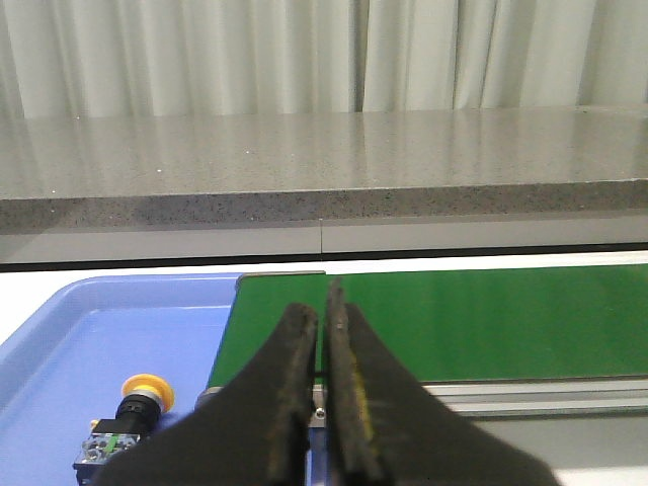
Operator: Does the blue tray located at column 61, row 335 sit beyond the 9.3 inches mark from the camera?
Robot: yep
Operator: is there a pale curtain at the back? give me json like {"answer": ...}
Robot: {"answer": "yes"}
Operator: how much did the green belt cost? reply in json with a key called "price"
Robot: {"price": "can't tell from the photo"}
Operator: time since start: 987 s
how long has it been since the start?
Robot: 987 seconds
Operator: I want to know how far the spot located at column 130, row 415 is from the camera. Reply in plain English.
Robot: Roughly 13.6 inches.
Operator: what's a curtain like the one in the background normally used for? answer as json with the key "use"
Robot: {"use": "covering a window or blocking light and giving privacy"}
